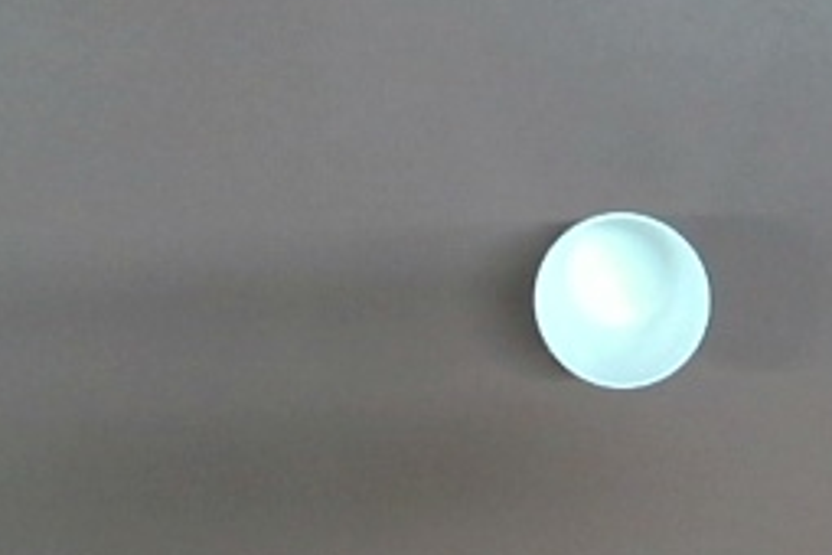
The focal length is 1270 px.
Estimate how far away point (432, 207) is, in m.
0.62
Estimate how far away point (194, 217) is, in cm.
62.2
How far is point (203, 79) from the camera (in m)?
0.61
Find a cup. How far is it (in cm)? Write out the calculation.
Position in the image: (621, 301)
Endpoints: (533, 301), (712, 301)
Span in pixels = 712 − 533 = 179 px
True span ≈ 7.9 cm
Depth = focal length × true span / span in pixels = 1270 × 7.9 / 179 = 56.1 cm
